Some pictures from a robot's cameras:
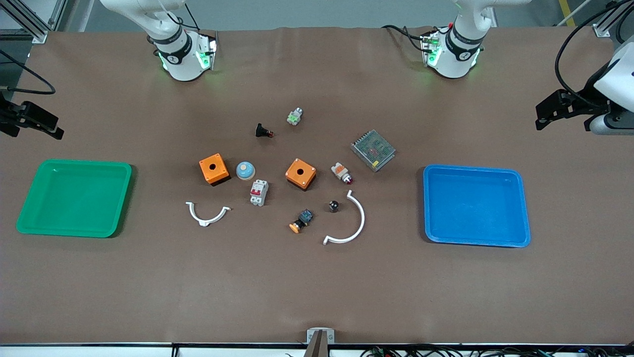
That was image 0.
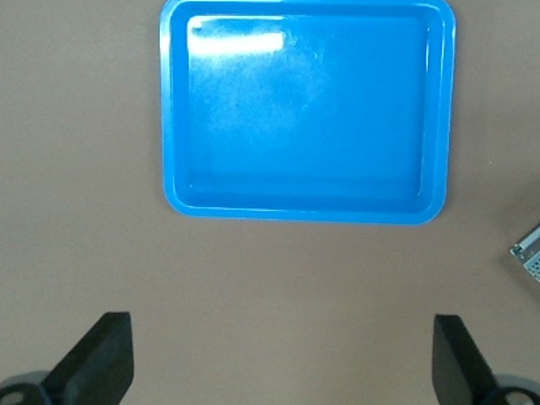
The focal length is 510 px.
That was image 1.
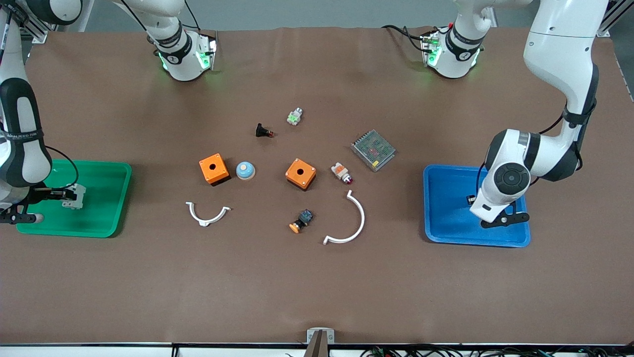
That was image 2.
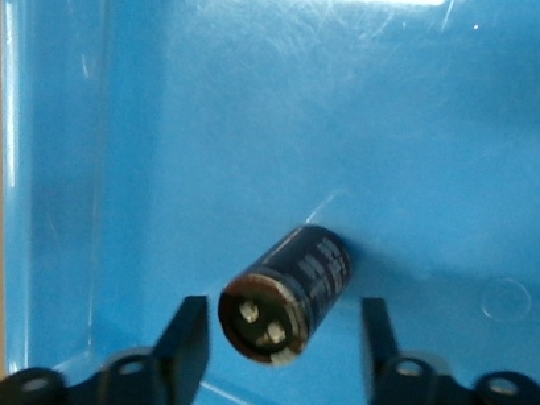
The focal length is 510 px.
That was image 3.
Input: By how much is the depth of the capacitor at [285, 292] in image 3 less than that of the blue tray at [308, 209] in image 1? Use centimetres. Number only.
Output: 46
